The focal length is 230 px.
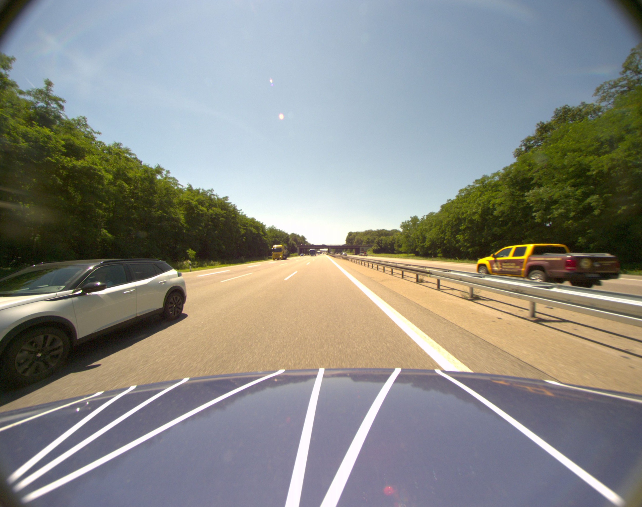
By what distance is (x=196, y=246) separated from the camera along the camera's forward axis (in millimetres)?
37371

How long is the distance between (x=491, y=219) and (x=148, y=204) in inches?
1849

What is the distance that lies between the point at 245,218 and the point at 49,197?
3814 cm

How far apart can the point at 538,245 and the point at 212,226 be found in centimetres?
4938

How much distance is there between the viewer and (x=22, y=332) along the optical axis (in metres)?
2.79

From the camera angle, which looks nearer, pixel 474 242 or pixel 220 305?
pixel 220 305

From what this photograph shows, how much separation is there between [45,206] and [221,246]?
25284 mm

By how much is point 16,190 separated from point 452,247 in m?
60.7

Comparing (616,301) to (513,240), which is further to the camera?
(513,240)

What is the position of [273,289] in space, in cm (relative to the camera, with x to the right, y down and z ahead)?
(-232, 157, 1063)

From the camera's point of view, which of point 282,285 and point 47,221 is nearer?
point 282,285

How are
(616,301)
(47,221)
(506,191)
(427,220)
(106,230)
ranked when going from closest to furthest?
(616,301) → (47,221) → (106,230) → (506,191) → (427,220)

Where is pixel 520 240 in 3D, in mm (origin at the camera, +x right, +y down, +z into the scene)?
(28939, -2293, 32963)

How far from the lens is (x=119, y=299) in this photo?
410 centimetres

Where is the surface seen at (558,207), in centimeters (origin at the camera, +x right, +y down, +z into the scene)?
(2291, -468, 2185)

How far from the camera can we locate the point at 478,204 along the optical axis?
3444cm

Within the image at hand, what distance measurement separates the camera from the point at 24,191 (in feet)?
50.1

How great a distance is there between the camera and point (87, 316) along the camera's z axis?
3502mm

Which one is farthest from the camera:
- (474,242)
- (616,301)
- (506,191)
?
(474,242)

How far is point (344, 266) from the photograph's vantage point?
24.6 metres

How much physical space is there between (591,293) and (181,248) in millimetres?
39345

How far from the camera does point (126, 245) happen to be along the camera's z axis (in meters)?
25.5

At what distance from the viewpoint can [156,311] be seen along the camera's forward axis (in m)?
4.94
